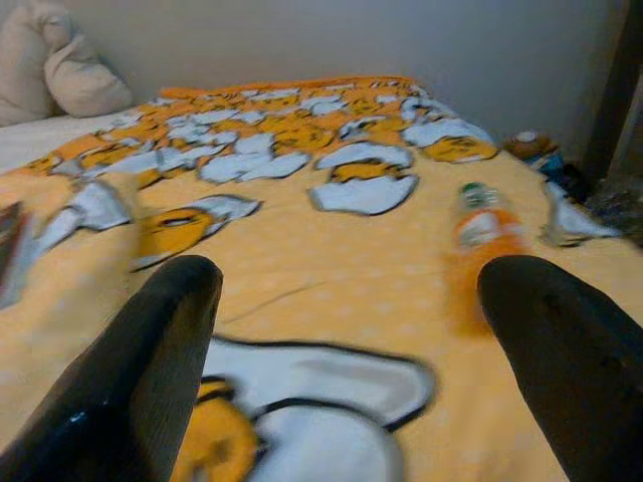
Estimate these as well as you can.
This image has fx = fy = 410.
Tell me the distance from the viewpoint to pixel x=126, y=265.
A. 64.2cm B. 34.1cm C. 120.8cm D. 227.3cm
B

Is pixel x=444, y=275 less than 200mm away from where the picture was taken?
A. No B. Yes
A

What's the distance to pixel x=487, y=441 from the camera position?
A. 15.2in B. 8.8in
B

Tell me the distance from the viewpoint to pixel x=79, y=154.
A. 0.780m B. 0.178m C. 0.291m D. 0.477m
A

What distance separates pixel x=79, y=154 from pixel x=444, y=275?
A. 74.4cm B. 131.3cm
A

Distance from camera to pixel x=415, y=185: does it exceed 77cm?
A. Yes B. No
B

